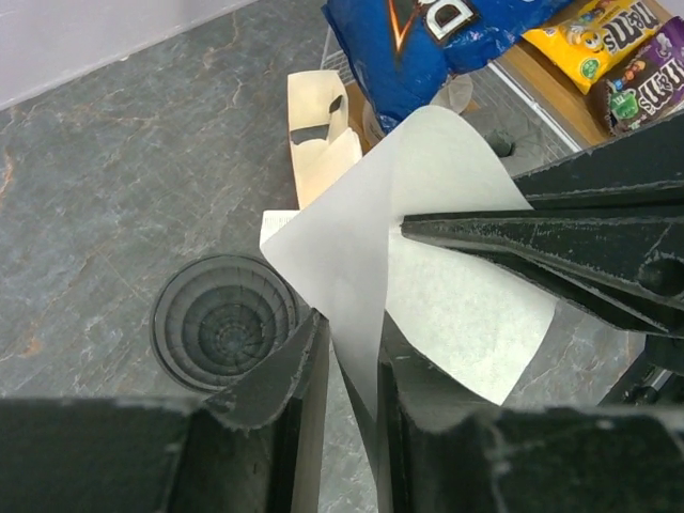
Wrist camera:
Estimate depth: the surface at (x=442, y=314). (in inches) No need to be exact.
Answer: The distance between the lens and the surface at (x=442, y=314) is 6 inches.
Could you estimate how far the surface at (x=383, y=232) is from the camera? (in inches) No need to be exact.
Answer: The range from the camera to the surface at (x=383, y=232) is 5 inches.
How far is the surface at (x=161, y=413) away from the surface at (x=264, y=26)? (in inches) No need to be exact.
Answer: The distance from the surface at (x=161, y=413) to the surface at (x=264, y=26) is 28 inches.
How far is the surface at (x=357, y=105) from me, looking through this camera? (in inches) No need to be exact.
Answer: Relative to the camera, the surface at (x=357, y=105) sits at a depth of 22 inches.
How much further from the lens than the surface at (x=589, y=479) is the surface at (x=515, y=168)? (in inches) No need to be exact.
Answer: Subtracting the depth of the surface at (x=589, y=479) from that of the surface at (x=515, y=168) gives 18 inches.
